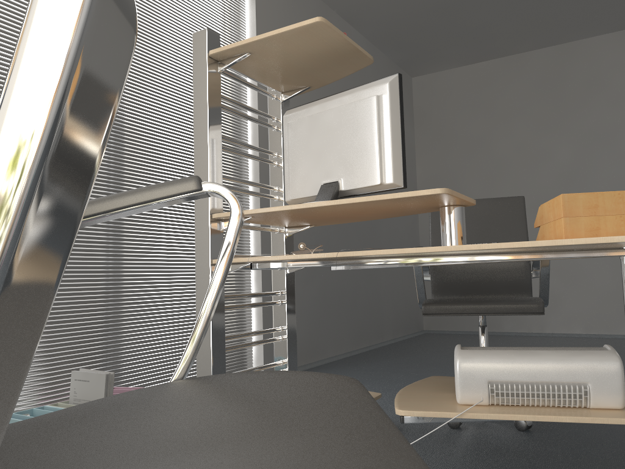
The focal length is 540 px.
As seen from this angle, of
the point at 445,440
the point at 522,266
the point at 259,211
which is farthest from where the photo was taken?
the point at 522,266

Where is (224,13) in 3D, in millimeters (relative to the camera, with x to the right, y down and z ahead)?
(-575, -1439, 3529)

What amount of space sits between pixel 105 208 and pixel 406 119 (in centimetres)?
579

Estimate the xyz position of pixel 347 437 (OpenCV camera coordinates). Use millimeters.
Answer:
(24, 141, 376)

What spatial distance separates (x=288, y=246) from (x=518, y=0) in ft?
12.0

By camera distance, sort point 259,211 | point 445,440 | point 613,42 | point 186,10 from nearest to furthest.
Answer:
point 259,211 → point 445,440 → point 186,10 → point 613,42

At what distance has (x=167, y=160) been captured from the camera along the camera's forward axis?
9.86 feet

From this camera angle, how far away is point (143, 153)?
2858 millimetres

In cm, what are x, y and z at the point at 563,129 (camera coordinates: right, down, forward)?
(257, -107, 554)

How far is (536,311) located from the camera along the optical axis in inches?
85.3

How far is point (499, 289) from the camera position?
8.81 ft

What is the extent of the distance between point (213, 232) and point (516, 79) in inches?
194

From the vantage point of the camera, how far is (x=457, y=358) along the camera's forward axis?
154 centimetres

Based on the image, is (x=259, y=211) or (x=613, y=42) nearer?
(x=259, y=211)

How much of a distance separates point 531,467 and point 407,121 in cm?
484

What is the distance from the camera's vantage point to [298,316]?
393 centimetres

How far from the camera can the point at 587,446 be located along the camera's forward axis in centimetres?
202

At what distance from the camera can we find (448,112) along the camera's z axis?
20.2ft

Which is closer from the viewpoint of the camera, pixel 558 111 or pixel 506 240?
pixel 506 240

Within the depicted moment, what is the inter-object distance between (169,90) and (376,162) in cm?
176

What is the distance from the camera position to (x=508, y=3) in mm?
4715

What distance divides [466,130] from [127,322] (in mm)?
4555

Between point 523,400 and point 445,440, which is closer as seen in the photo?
point 523,400
